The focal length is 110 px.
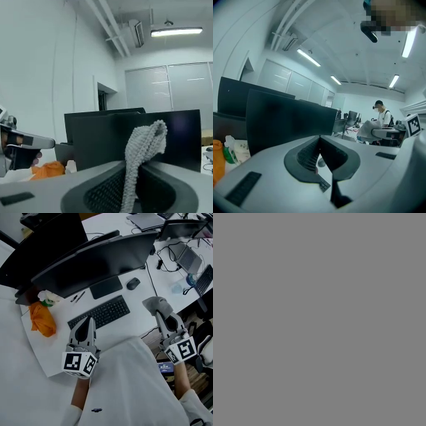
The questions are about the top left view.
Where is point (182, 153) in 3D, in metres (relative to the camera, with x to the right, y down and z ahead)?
(0.237, 0.157, 0.283)

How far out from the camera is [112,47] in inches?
120.08

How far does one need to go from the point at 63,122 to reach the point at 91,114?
0.589 metres

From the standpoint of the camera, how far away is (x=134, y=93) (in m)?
2.894

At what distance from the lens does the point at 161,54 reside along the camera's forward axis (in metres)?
2.615

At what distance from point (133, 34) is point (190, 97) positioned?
2.168 m

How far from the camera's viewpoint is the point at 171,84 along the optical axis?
97.91 inches

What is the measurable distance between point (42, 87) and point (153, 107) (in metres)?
2.466

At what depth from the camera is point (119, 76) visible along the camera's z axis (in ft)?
10.066

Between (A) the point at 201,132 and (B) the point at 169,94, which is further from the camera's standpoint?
(B) the point at 169,94

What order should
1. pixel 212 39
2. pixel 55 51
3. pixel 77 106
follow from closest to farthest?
1. pixel 55 51
2. pixel 77 106
3. pixel 212 39

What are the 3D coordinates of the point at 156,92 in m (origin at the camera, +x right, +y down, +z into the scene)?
(1.297, -0.376, 2.644)

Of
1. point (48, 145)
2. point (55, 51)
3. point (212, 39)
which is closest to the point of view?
point (48, 145)

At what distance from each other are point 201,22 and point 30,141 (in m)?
4.202

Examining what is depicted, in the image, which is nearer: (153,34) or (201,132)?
(201,132)

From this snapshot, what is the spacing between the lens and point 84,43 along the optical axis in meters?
1.724

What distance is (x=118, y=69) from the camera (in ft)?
10.131

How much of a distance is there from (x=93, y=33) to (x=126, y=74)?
4.603ft

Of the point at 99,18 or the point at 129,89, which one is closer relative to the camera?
the point at 99,18

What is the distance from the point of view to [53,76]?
1161 millimetres

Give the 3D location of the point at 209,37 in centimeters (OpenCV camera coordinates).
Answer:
(285.9, -208.0, 198.0)

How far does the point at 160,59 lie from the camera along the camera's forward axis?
2.621 m

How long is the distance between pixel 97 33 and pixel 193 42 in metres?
2.610
